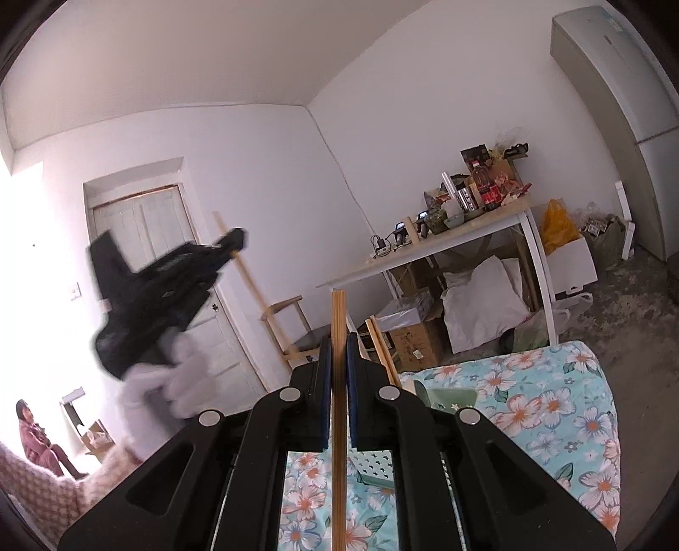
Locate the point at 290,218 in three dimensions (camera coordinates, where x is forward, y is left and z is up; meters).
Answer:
(2.224, 0.396, 0.546)

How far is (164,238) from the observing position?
65.79 inches

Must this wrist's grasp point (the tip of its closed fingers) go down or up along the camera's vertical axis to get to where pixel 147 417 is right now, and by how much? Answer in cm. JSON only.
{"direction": "down", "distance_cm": 6.3}

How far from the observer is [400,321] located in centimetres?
146.1

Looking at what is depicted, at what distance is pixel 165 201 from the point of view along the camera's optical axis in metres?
1.725

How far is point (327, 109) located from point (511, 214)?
8.796 ft

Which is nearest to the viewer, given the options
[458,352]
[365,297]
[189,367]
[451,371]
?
[189,367]

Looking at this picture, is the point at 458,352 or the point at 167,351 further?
the point at 458,352

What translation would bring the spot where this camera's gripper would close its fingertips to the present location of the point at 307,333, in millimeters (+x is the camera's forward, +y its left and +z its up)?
(1820, 218, -368)

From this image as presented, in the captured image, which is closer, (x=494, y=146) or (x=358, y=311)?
(x=494, y=146)

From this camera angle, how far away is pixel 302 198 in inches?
92.92

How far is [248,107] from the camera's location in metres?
2.250

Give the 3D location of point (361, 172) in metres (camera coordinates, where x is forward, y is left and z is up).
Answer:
(2.617, -0.268, 1.154)

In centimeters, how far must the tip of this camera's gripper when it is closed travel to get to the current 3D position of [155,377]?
13.8

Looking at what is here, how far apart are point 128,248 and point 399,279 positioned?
2.097 metres

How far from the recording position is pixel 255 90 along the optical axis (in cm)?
211.0

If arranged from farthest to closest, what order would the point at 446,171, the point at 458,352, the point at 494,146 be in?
the point at 446,171 → the point at 494,146 → the point at 458,352

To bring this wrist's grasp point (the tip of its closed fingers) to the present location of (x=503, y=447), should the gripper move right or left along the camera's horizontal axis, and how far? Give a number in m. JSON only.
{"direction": "right", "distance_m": 0.042}

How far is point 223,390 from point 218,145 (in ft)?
6.774

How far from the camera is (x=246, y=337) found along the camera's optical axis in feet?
5.947

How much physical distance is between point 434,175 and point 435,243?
144.8cm

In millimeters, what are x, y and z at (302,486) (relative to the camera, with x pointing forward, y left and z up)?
(314, 52, -325)

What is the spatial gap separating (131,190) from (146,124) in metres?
0.637

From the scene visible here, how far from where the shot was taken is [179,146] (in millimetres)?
1714

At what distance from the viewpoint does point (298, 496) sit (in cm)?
29.5

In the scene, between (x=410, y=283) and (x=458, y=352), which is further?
(x=410, y=283)

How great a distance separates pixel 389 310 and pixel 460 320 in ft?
1.448
